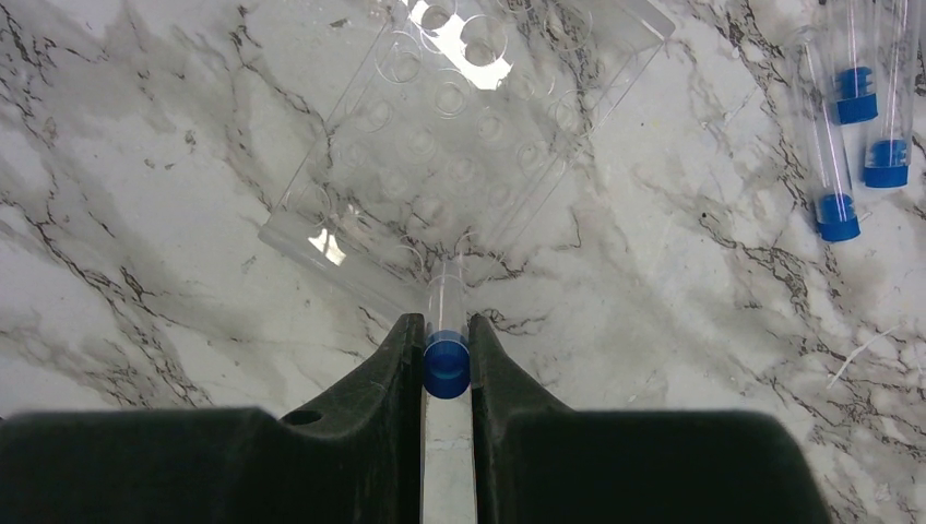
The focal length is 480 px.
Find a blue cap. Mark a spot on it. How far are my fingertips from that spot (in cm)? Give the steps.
Where the fingertips would meet: pixel (448, 325), depth ≈ 14.9 cm
Blue cap: pixel (444, 354), depth ≈ 12.3 cm
Ahead = object depth - fingertip depth = 12.3 - 14.9 = -2.6 cm
Right of the fingertips ≈ 0.0 cm
Down from the fingertips ≈ 0.4 cm
Straight-line distance = √(ahead² + right² + down²) = √((-2.6)² + 0.0² + 0.4²) = 2.6 cm
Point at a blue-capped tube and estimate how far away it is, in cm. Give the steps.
Location: (818, 128)
Edge pixels: (800, 29), (838, 240)
Size in pixels = √((838 - 800)² + (240 - 29)²) = 214 px
True size ≈ 8.4 cm
Distance = focal length · true size / size in pixels = 480 · 8.4 / 214 = 18.8 cm
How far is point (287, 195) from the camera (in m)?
0.193
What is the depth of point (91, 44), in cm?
17.7
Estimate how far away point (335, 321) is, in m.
0.209
